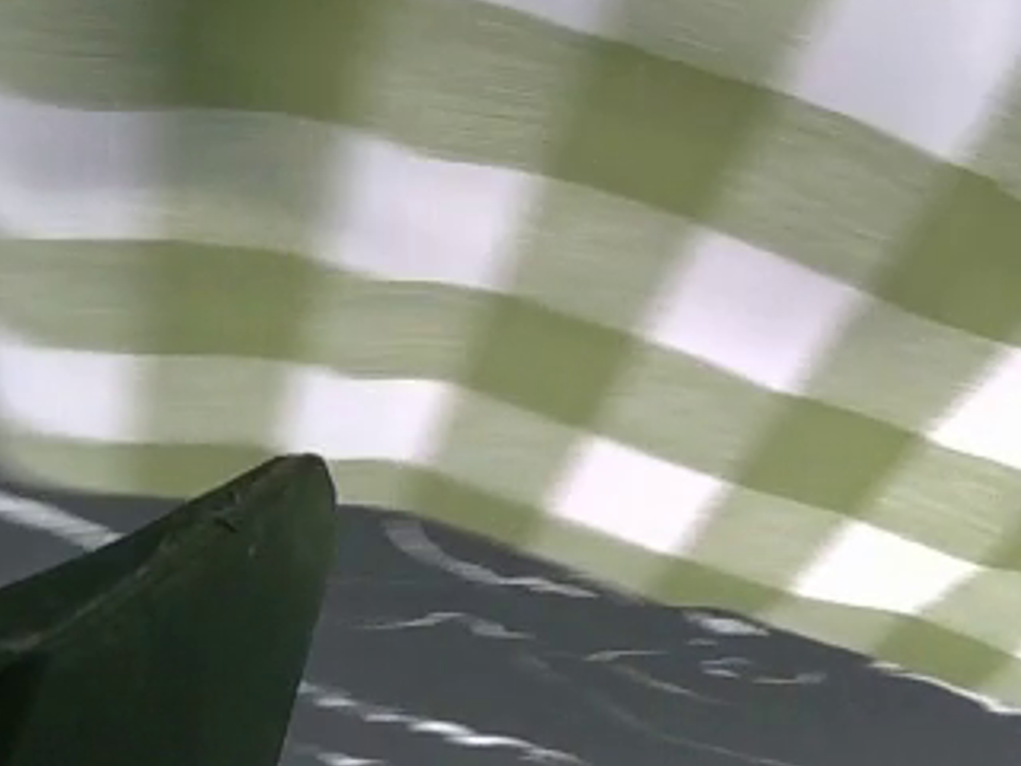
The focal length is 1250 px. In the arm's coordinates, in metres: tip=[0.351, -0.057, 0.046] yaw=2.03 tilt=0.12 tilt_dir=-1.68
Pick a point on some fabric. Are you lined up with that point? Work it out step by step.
Fabric: at (706, 62)
Going straight down, the gripper lands at: (714, 274)
Gap right in the picture ≈ -0.001 m
Gap up in the picture ≈ 0.035 m
Picture right, in the arm's axes = (cos(yaw), sin(yaw)) = (cos(2.03), sin(2.03)) = (-0.443, 0.896)
Picture up, in the arm's axes = (-sin(yaw), cos(yaw)) = (-0.896, -0.443)
Move = gap right × picture right + gap up × picture up = -0.001 × (-0.443, 0.896) + 0.035 × (-0.896, -0.443) = (-0.031, -0.016) m
Target = tip + move = (0.351, -0.057) + (-0.031, -0.016) = (0.320, -0.073) m
Distance to move = √((-0.031)² + (-0.016)²) = 0.035 m
Lined up (within 0.02 m)? 0.035 ≥ 0.02, so no
